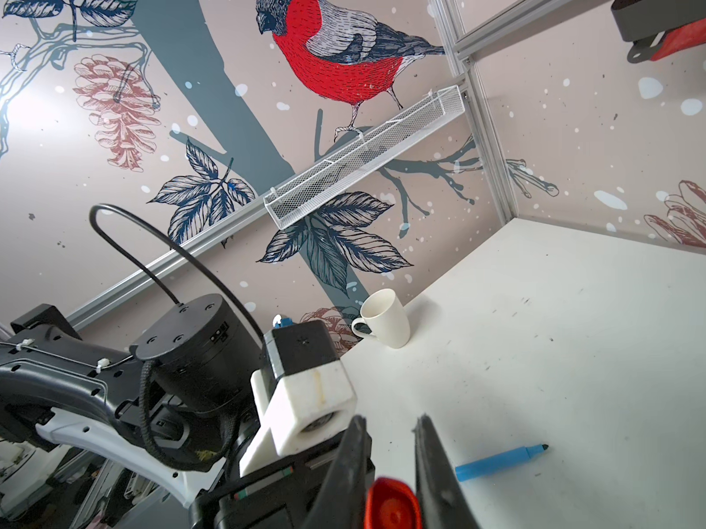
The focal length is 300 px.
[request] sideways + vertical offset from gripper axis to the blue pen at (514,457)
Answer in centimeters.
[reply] right 15.3 cm / down 28.1 cm
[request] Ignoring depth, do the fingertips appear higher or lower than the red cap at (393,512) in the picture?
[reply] higher
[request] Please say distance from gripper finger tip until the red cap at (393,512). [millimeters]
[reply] about 30 mm
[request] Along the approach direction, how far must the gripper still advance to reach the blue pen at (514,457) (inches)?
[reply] about 6.7 in
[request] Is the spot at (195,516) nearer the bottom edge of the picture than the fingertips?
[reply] yes
